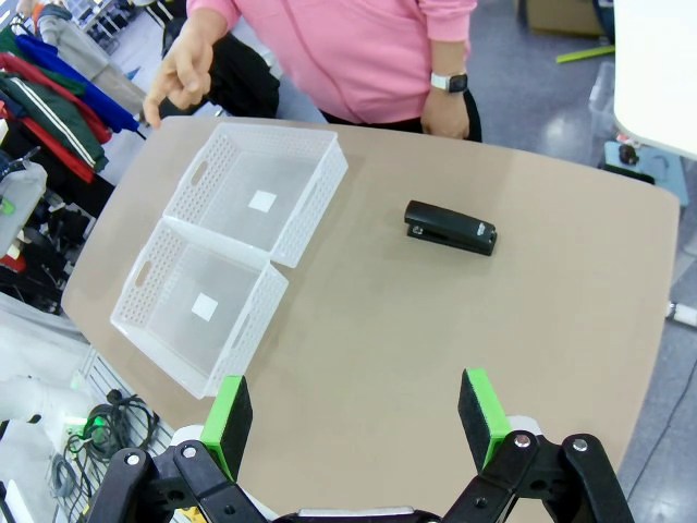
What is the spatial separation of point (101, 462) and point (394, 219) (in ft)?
2.832

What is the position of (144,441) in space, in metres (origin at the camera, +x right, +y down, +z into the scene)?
(-0.453, 0.381, 0.735)

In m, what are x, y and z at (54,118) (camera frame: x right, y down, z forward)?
(-1.343, -0.688, 1.351)

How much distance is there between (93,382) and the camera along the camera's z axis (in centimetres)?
88.7

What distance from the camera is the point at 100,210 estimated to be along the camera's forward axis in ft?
5.996

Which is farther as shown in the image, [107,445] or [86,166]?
[86,166]

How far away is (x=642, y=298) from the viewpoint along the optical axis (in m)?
0.380

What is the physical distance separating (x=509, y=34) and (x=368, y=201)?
1.942m

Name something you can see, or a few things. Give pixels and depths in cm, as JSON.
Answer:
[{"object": "stapler", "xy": [449, 227], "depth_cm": 46.8}, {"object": "smaller", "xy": [326, 163], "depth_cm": 56.3}]

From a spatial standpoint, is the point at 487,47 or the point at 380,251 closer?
the point at 380,251

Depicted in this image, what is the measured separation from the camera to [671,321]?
1.063 metres

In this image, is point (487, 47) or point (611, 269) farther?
point (487, 47)

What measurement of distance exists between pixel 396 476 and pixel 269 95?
7.019 ft

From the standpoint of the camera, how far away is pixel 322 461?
461 millimetres

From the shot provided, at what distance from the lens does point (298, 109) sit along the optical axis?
7.191 feet

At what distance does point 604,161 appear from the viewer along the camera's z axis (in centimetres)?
92.4

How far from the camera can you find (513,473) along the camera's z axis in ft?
0.267

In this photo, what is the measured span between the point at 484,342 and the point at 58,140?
1.931 metres
